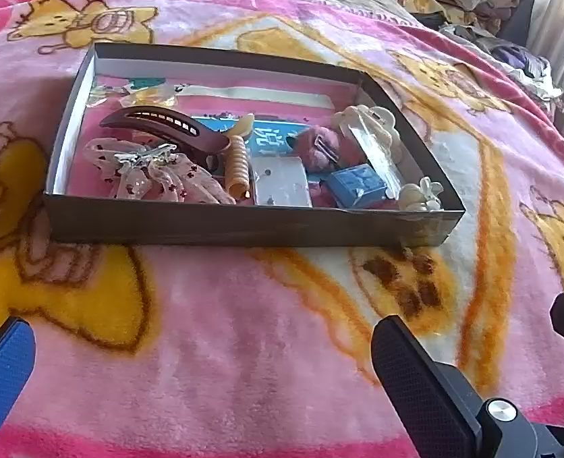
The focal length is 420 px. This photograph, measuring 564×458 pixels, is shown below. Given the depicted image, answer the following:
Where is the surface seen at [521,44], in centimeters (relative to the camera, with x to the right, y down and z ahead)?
(118.1, -82.5, 159.8)

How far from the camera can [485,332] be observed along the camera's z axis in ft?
0.933

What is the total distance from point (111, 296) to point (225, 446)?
0.347 ft

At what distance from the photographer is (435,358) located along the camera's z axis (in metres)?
0.263

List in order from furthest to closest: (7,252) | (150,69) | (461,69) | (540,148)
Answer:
1. (461,69)
2. (540,148)
3. (150,69)
4. (7,252)

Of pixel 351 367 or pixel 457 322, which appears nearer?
pixel 351 367

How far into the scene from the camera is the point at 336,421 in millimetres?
214

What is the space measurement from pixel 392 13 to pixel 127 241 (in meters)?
0.965

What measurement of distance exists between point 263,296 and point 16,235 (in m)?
0.161

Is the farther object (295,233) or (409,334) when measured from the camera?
(295,233)

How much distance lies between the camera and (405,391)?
9.8 cm

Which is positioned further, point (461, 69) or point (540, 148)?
point (461, 69)

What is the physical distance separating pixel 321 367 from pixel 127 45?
0.341 metres

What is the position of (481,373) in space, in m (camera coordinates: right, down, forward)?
(0.146, 0.102, 0.261)

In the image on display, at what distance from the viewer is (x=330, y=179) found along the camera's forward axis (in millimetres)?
315

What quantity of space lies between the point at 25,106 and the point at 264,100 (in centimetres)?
23.4

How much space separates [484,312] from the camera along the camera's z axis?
0.296 metres

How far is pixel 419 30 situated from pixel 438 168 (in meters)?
0.596

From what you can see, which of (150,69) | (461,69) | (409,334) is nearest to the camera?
(409,334)

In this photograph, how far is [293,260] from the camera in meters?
0.277

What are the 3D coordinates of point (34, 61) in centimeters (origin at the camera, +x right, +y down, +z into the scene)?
(-26.6, -18.6, 37.1)

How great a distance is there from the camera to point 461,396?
81 mm

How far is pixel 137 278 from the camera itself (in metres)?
0.233
